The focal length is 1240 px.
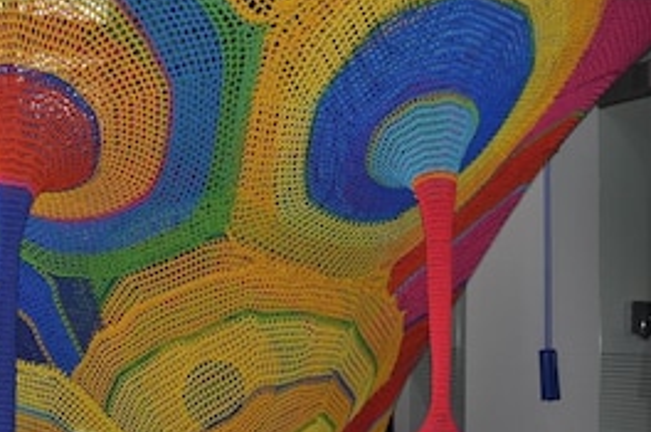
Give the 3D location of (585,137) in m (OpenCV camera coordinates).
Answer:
(1.64, -0.50, 7.88)

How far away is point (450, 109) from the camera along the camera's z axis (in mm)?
3484

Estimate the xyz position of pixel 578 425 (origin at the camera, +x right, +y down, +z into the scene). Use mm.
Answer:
(1585, 1316, 7767)

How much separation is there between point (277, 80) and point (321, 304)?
3.40ft

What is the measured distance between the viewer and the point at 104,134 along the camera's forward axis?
346cm

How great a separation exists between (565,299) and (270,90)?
4.87 meters

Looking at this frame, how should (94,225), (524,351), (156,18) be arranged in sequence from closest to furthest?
(156,18), (94,225), (524,351)

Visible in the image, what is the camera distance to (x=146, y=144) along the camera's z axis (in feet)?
11.6

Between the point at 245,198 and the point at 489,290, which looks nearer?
the point at 245,198

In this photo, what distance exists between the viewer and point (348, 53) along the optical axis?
3.38 metres

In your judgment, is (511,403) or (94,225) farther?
(511,403)

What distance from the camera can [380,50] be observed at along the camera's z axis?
3.41 metres

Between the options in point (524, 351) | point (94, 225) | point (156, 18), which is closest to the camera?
point (156, 18)

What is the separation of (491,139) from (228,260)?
92 centimetres

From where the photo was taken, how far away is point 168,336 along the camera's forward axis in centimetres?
407

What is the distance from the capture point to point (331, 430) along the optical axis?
451 centimetres

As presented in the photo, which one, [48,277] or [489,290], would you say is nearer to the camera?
[48,277]

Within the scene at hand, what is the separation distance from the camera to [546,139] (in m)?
4.33

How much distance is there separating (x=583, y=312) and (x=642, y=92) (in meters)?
1.40

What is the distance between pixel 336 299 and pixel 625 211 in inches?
159

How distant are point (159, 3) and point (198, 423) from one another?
62.5 inches

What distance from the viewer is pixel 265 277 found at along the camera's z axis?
4.03m

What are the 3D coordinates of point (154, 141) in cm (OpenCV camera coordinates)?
(-49, -21, 352)
